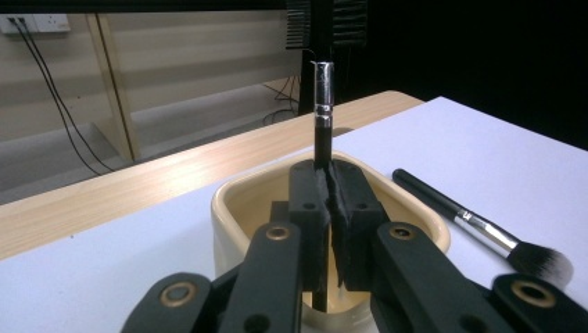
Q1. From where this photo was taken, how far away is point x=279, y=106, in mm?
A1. about 1988 mm

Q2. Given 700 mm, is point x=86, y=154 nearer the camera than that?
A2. no

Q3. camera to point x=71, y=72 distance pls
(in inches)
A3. about 41.5 in

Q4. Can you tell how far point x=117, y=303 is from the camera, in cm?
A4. about 19.3 cm

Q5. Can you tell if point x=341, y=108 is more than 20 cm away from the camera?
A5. yes

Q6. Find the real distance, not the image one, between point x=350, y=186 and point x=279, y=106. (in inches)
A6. about 76.5 in

